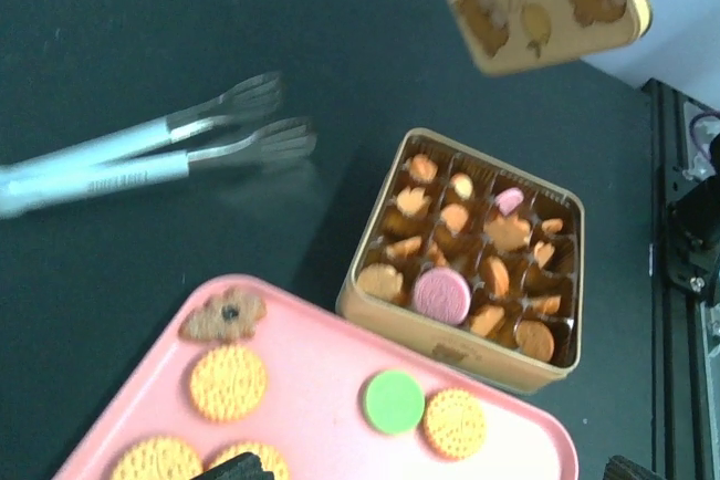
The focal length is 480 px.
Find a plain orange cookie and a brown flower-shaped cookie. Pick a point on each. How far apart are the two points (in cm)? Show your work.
Plain orange cookie: pixel (454, 419), depth ≈ 34.2 cm
Brown flower-shaped cookie: pixel (225, 320), depth ≈ 32.9 cm
Offset across the image ≈ 17.4 cm
Depth offset = 34.2 − 32.9 = 1.3 cm
Distance = √(offset across the image² + depth offset²) = √(17.4² + 1.3²) = 17.4 cm
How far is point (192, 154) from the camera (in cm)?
38.0
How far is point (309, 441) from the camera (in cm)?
31.2
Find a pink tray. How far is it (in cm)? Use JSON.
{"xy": [323, 355], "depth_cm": 34.6}
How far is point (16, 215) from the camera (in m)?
0.332
